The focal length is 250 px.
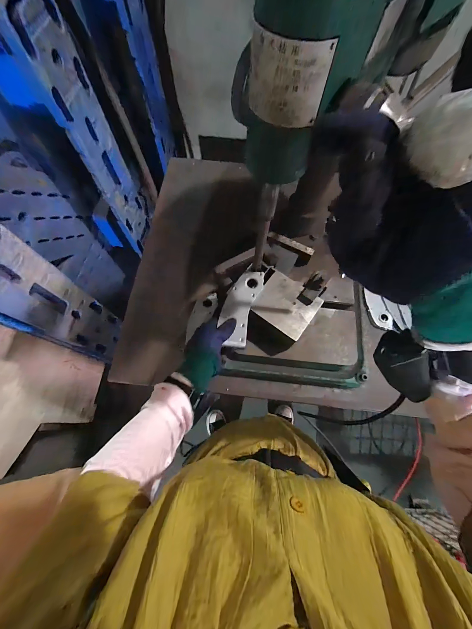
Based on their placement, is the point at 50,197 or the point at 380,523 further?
the point at 50,197

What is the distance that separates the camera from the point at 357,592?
16.4 centimetres

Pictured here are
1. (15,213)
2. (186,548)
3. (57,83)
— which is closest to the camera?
(186,548)

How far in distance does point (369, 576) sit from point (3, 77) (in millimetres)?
947

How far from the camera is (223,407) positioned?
1.310 meters

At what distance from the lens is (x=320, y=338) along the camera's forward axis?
0.604 m

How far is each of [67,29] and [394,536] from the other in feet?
3.132

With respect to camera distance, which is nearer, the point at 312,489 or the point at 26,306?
the point at 312,489

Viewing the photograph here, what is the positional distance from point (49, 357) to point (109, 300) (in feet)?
0.979

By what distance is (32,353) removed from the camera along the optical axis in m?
0.754

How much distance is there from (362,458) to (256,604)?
135.7 cm

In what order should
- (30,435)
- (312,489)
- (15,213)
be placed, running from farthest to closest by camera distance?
(30,435) → (15,213) → (312,489)

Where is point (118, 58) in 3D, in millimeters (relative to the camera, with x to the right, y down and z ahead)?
(-378, -819, 798)

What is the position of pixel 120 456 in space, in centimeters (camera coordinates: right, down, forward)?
(-15.8, 19.4, 34.0)

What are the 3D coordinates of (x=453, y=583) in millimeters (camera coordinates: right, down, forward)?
(151, 187, 173)

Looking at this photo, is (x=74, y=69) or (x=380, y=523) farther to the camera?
(x=74, y=69)

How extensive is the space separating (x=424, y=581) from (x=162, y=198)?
915 millimetres

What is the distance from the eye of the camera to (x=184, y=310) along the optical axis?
685 mm

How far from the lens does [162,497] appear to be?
0.234 metres

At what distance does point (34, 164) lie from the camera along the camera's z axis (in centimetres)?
63.3

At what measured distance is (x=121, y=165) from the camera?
0.773 m

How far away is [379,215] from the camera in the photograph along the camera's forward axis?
175 mm

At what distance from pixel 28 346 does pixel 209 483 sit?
78.2 centimetres
